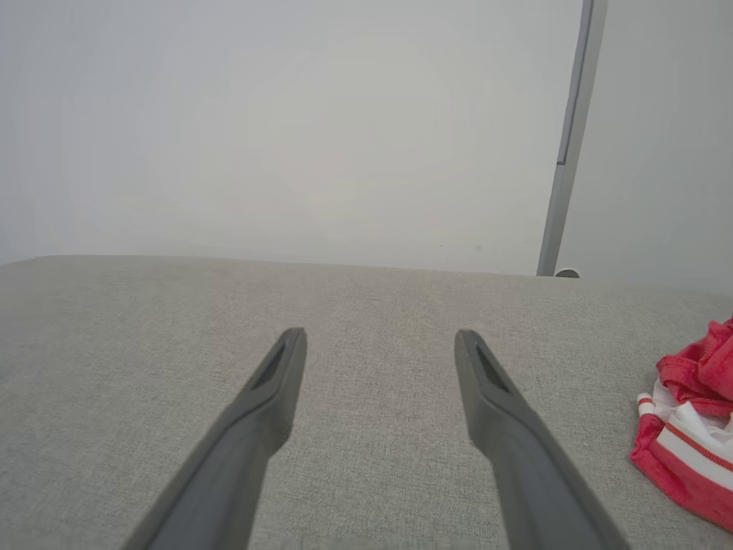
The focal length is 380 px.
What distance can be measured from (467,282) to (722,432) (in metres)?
0.23

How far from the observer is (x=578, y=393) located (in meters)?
0.25

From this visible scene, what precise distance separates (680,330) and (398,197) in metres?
0.40

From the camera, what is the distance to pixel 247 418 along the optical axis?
77 mm

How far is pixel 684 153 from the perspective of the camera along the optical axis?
1.659 ft

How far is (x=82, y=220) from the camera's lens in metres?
0.69

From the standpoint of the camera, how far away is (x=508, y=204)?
57.0 centimetres

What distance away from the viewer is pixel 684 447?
0.19 metres

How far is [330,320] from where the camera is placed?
0.34 metres

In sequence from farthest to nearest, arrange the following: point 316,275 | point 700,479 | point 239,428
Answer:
point 316,275 > point 700,479 > point 239,428

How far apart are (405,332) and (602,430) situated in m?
0.15

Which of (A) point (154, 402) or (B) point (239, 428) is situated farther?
(A) point (154, 402)

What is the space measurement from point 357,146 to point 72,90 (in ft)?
1.53

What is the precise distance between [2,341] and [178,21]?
18.07 inches

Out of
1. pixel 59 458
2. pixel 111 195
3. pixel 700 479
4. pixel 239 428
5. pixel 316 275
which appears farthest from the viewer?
pixel 111 195

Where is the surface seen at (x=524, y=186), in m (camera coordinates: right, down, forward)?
(0.235, -0.132, 0.553)

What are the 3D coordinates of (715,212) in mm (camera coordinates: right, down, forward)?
(518, -92, 529)

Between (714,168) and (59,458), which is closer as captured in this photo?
(59,458)

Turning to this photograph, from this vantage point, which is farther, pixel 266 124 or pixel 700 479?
pixel 266 124

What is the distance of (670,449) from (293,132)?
0.56 meters

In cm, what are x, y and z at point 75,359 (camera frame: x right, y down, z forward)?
(-25.1, 7.3, 32.4)

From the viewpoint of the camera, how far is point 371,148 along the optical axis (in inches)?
22.09

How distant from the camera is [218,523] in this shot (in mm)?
61
